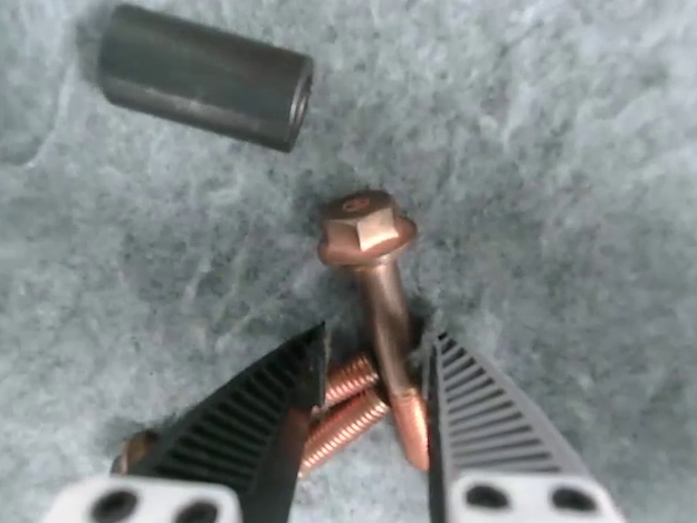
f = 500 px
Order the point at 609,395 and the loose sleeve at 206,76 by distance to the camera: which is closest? The loose sleeve at 206,76.
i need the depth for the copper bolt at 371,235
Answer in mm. About 95 mm.
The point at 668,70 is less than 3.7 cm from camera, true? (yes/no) No.
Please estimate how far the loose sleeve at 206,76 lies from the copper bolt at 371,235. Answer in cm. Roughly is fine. About 4 cm.
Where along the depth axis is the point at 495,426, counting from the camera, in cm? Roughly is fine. About 9 cm.
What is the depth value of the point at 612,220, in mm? About 95 mm.
